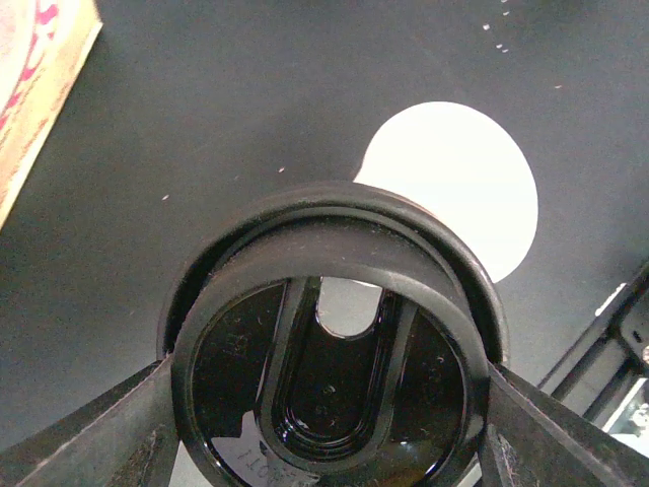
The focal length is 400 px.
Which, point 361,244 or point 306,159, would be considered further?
point 306,159

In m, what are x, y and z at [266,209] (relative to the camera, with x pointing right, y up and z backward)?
(-0.014, 0.008, -0.091)

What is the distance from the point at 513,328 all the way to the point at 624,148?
21.4 cm

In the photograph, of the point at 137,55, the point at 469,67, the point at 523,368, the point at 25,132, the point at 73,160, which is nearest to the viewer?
the point at 25,132

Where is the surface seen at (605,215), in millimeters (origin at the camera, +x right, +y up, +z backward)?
(245, 27, -344)

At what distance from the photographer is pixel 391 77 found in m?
0.32

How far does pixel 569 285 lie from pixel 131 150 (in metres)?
0.34

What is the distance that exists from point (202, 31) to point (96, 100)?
0.09 meters

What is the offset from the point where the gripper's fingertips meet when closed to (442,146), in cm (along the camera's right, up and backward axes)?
(5.5, 8.1, -9.4)

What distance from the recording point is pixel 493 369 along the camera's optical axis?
8.5cm

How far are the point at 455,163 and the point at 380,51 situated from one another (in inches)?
6.89

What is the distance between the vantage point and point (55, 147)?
24.3 centimetres

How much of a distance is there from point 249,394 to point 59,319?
193mm

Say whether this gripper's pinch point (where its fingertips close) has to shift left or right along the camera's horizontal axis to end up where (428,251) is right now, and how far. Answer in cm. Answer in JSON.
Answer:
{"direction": "right", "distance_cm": 2.3}

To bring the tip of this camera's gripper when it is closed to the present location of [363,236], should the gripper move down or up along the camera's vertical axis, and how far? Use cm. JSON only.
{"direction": "up", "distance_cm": 3.5}

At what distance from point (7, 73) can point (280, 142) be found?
0.500ft

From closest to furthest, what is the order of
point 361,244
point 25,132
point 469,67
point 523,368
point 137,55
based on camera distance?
point 361,244
point 25,132
point 137,55
point 523,368
point 469,67

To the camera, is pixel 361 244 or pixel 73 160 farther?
pixel 73 160

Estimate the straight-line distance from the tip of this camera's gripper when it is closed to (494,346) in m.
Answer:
0.04

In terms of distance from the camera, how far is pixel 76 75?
0.25 metres

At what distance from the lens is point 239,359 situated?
3.43 inches

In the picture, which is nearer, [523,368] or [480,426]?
[480,426]

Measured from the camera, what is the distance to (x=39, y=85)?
204 millimetres

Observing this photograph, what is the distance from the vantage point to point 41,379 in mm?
218

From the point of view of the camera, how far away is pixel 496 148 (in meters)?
0.19

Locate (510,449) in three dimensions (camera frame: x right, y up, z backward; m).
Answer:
(0.036, -0.039, -0.076)

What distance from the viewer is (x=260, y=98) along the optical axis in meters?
0.28
